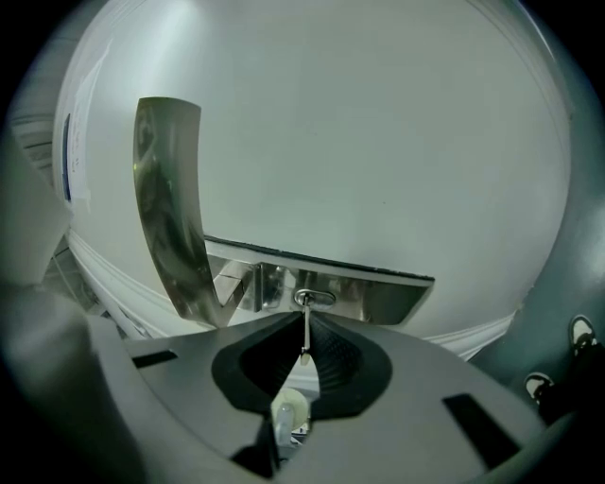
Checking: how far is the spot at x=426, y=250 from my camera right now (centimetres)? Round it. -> 11
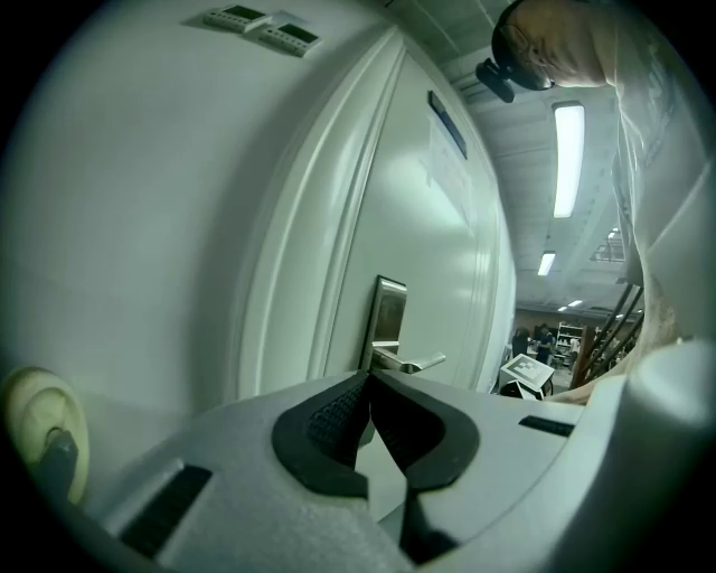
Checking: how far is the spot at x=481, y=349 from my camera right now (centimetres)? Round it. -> 79
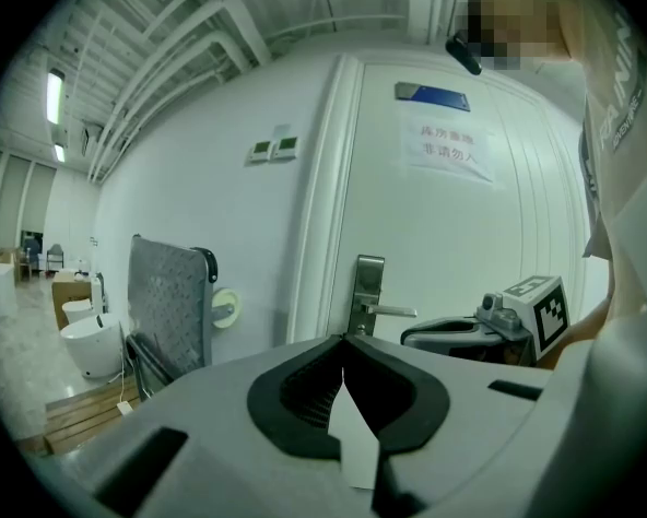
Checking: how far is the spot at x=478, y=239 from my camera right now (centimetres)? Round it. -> 35
